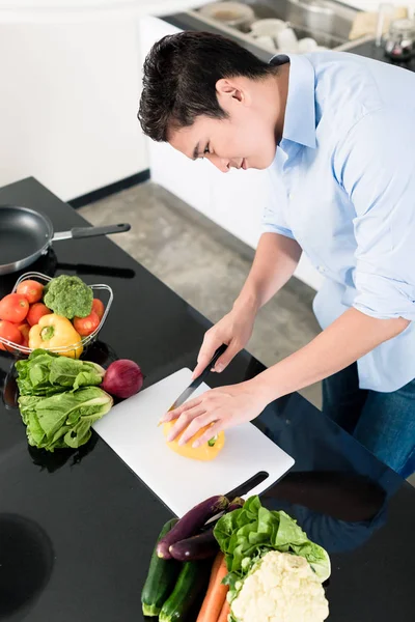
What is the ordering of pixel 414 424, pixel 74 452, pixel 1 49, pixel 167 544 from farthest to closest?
pixel 1 49, pixel 414 424, pixel 74 452, pixel 167 544

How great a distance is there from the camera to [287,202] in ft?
4.65

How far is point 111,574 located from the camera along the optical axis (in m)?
1.14

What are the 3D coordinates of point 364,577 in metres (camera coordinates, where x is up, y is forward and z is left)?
(-0.45, 1.12, -0.27)

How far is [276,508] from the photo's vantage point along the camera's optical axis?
4.02 ft

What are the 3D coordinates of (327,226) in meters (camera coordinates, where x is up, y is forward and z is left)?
(0.17, 1.36, -0.25)

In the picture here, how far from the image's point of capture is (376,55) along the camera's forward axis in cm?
271

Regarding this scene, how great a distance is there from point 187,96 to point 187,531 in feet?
2.43

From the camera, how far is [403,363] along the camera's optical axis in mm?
1542

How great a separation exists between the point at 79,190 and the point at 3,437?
101 inches

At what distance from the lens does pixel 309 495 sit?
1248mm

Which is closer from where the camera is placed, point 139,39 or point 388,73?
point 388,73

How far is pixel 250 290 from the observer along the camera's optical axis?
1.58 metres

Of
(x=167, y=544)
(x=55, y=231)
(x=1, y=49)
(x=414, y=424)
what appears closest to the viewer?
(x=167, y=544)

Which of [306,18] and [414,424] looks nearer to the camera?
[414,424]

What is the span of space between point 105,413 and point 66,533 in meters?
0.27

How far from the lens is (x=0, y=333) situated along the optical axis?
149cm

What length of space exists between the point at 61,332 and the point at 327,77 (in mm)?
764

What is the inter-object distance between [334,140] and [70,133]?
8.39ft

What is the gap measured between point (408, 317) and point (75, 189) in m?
2.78

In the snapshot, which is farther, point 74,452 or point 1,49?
point 1,49

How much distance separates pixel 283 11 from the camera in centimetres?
323

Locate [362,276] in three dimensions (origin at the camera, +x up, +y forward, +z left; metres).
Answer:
(0.06, 1.21, -0.28)
